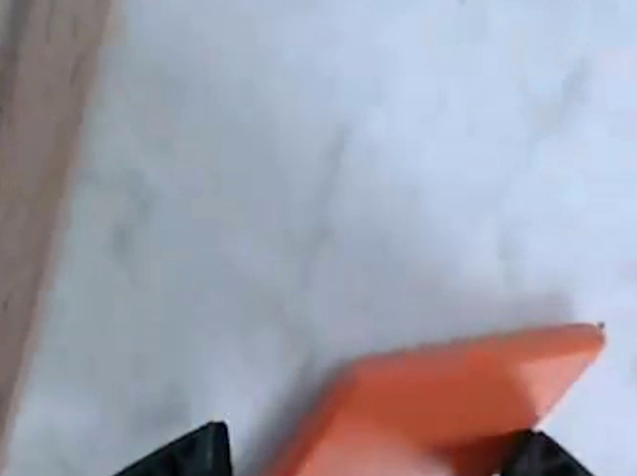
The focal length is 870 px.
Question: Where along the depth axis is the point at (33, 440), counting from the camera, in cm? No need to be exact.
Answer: 12

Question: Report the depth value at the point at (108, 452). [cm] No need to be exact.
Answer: 12

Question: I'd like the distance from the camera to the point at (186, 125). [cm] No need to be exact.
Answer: 12

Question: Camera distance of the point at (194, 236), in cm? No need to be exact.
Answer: 12

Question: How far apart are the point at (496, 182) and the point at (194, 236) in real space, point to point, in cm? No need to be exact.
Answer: 4

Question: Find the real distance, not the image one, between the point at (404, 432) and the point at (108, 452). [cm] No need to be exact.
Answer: 4

